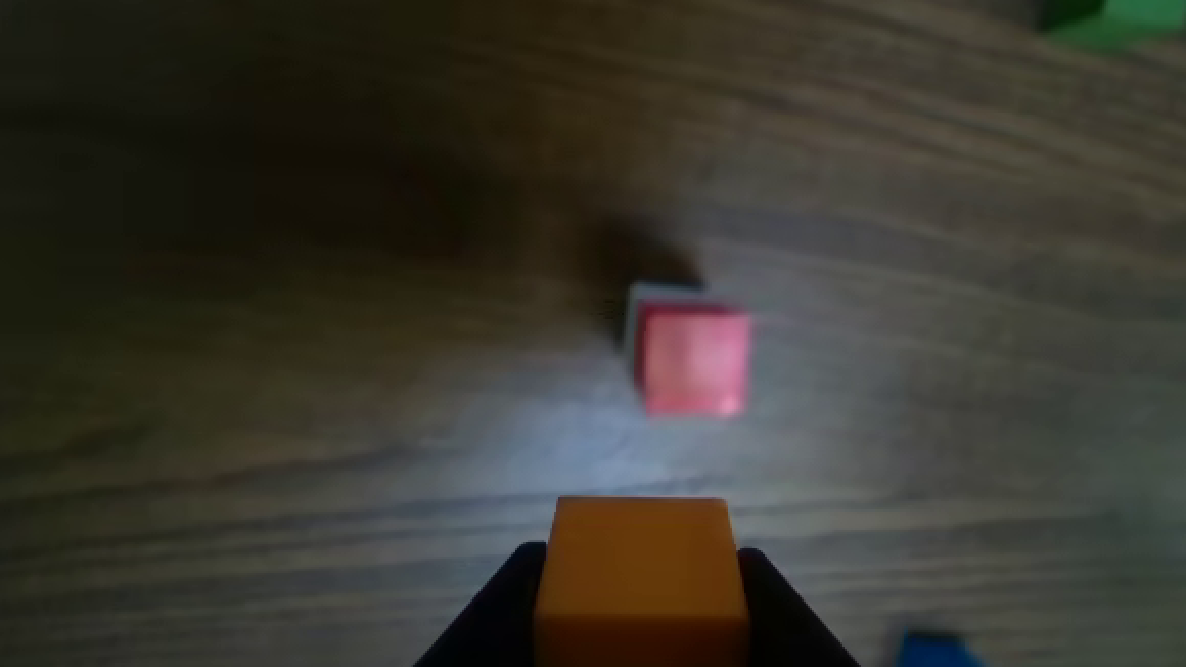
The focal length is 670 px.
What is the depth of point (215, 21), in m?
0.18
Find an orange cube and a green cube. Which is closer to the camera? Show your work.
Orange cube: at (639, 616), depth ≈ 7.6 cm
Green cube: at (1111, 9), depth ≈ 18.7 cm
Comparison: 7.6 < 18.7
Answer: orange cube
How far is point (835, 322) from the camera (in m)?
0.22
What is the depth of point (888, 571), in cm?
24.3
